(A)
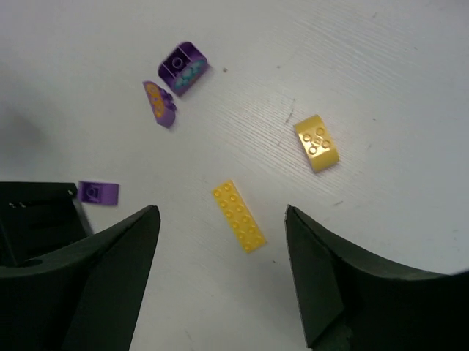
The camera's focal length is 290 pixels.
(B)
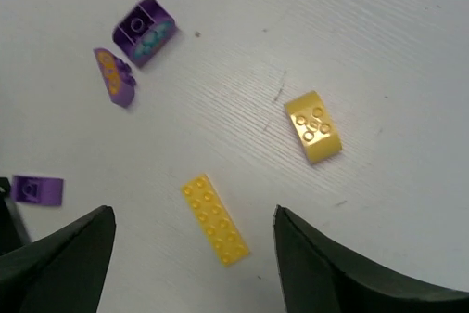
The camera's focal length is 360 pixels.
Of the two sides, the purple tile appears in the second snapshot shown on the left.
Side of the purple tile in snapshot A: left.
